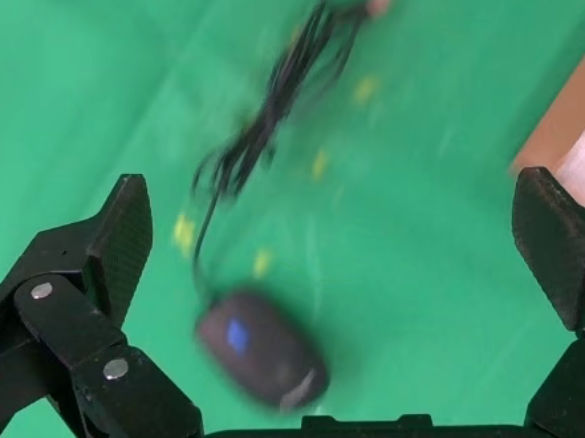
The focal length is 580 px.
The true width of the mouse is 0.056 m.
Relative to the camera, the mouse sits at a depth of 0.383 m.
